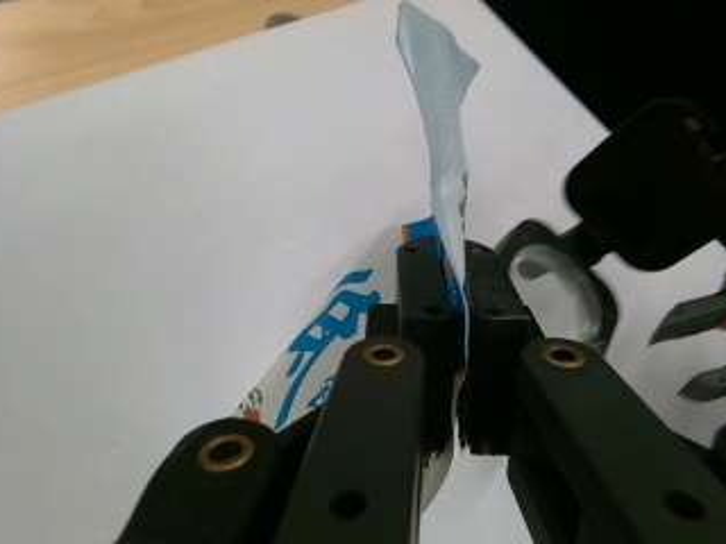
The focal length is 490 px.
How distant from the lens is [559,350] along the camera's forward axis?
0.246 ft

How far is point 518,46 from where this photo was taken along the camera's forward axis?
514 millimetres

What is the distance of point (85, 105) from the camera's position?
10.71 inches

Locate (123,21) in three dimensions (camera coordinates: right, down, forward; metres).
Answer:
(-0.158, -0.166, 0.334)

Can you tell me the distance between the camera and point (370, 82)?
38.2 centimetres

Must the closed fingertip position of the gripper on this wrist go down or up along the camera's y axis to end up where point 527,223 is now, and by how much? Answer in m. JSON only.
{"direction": "up", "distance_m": 0.033}

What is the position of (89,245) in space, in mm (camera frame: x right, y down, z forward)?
(-129, -12, 240)

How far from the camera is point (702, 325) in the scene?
25.2 centimetres

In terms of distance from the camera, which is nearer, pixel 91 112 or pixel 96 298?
pixel 96 298

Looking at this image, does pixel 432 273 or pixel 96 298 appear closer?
pixel 432 273

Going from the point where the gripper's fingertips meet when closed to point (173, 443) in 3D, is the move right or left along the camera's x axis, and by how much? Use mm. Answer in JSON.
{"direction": "left", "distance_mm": 98}

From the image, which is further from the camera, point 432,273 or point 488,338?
point 432,273

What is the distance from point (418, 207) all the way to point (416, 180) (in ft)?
0.080

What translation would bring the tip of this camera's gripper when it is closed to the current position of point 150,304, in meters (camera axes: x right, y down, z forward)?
(-0.116, 0.008, 0.126)

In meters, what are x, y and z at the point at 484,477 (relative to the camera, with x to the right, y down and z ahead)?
(0.068, 0.114, 0.269)

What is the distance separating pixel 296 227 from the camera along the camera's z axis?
0.959ft

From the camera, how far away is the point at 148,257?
248 mm

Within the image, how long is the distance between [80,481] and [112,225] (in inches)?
4.62

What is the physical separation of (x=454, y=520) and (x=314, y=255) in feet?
0.532

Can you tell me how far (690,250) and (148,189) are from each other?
28.3cm

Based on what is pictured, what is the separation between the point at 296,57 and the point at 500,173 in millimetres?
182

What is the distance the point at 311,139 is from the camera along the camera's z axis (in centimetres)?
33.0

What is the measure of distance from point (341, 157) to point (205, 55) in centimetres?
10.8

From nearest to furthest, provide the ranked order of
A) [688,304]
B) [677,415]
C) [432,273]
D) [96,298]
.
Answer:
[432,273] → [96,298] → [688,304] → [677,415]

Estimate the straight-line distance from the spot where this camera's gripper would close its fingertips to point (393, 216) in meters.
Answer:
0.221

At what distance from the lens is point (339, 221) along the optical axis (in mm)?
307

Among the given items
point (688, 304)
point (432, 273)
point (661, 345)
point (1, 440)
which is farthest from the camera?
point (661, 345)
